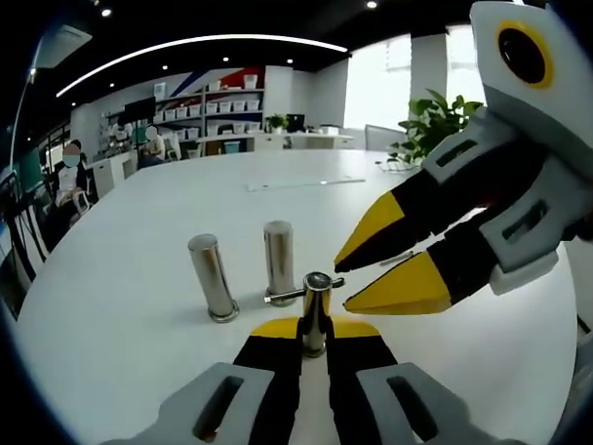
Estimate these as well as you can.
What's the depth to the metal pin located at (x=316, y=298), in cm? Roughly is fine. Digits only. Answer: 9
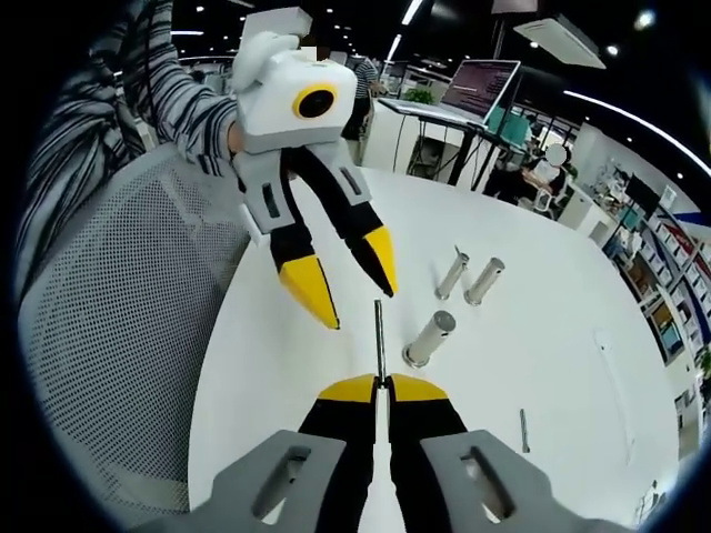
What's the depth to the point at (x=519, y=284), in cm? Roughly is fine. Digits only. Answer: 32
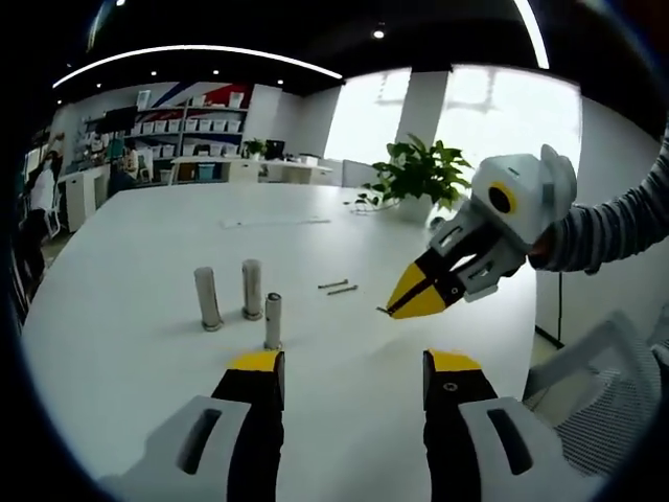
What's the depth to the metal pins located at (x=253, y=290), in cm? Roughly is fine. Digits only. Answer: 21
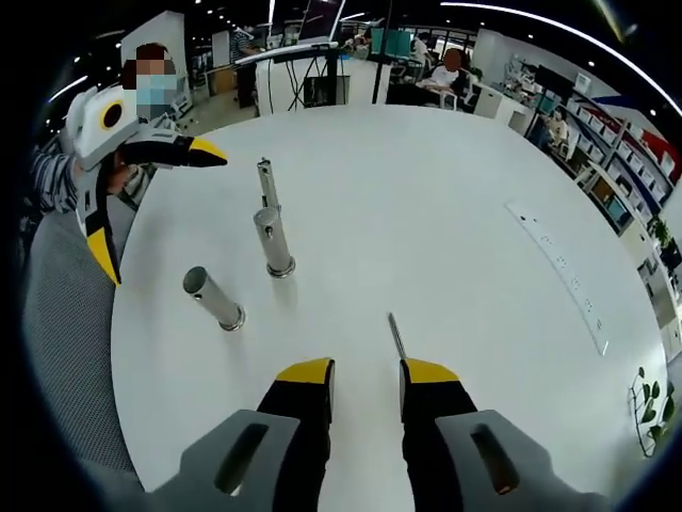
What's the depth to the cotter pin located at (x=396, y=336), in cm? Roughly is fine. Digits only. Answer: 17
